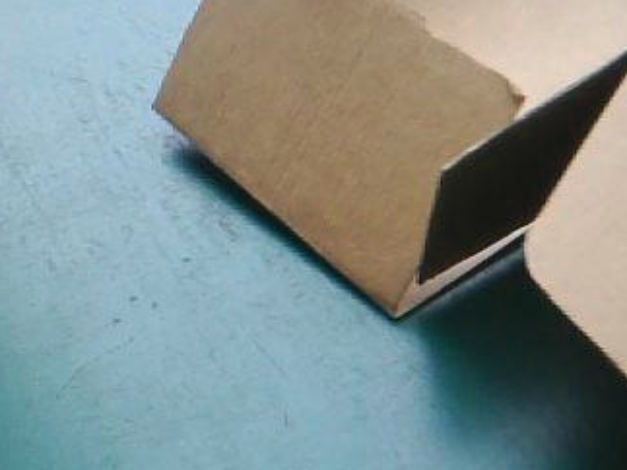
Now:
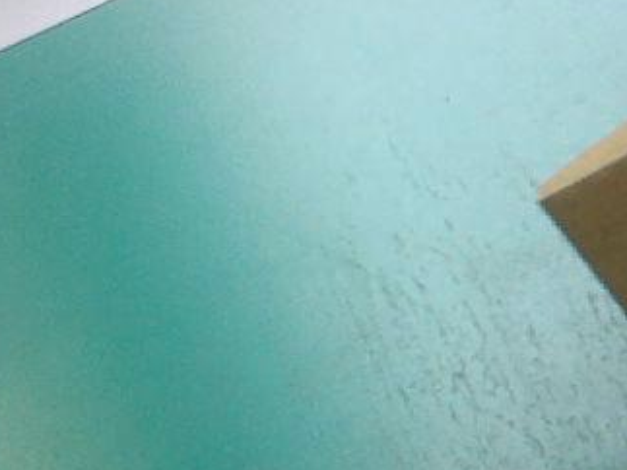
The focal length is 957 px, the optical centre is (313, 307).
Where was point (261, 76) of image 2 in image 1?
out of view
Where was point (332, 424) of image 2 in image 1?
[45, 176]
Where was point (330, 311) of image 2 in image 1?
[53, 109]
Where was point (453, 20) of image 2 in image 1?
out of view
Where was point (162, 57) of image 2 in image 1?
out of view
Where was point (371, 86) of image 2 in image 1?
out of view
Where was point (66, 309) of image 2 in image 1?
out of view
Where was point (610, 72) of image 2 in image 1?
out of view
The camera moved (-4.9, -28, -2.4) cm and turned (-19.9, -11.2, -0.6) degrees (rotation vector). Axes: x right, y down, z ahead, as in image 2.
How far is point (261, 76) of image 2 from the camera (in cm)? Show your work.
In image 1: out of view, so can't triangulate
Depth by eye ≈ 56.6 cm
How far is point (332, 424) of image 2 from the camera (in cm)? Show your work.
In image 1: (45, 176)
Lens distortion: small
Without the rotation = (45, 176) rotated by (19.9, 11.2, 0.6) degrees = (225, -186)
Disparity in y = -186 - 424 = -610 px
Pixels from centre = -186 - 307 = -493 px
Depth = (focal length × move down - pixels from centre × move ahead) / disparity = (957 × (-28) - (-493) × (-2.4)) / (-610) = (-26796 - 1183.2) / (-610) = -27979.2 / (-610) = 45.9 cm
